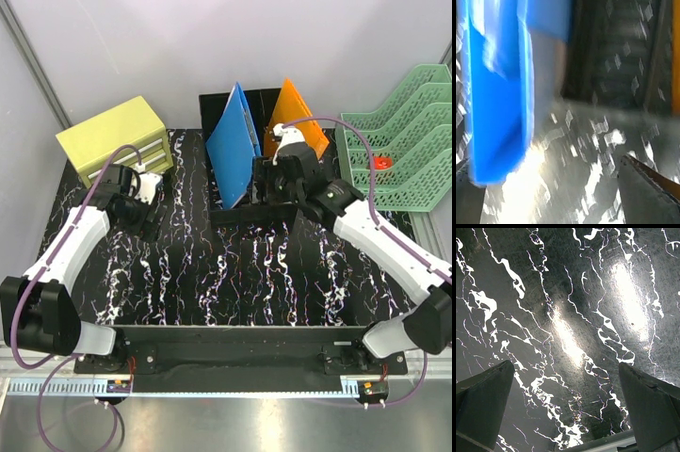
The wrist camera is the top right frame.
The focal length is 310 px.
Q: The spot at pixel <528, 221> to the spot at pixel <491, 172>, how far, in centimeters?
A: It's about 29.5 centimeters.
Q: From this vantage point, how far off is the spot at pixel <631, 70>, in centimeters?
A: 38.7 centimeters or so.
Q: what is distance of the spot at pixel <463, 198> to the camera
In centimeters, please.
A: The camera is 11.0 centimeters from the spot at pixel <463, 198>.
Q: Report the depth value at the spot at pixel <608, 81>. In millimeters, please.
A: The depth is 392 millimeters.
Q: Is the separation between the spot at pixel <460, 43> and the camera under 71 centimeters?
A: yes
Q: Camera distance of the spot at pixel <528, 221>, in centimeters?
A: Depth: 38.8 centimeters.
